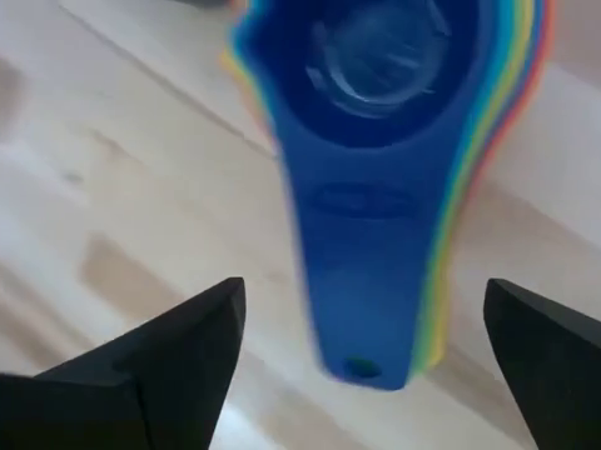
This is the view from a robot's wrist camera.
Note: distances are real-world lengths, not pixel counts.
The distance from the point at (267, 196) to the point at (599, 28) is 0.141 meters.
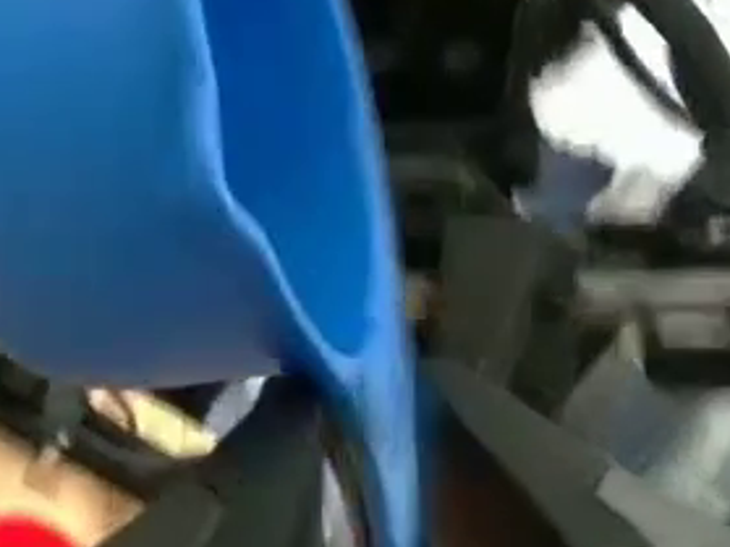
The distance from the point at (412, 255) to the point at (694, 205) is 0.072 meters.
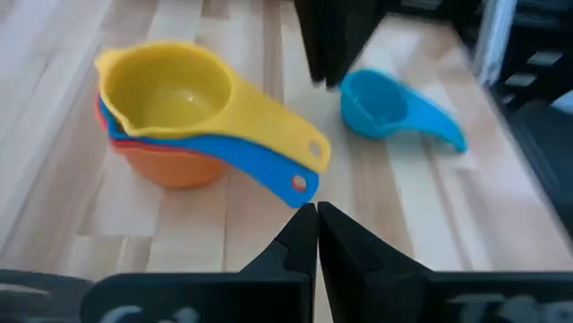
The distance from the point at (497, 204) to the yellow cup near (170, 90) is 0.283 meters.
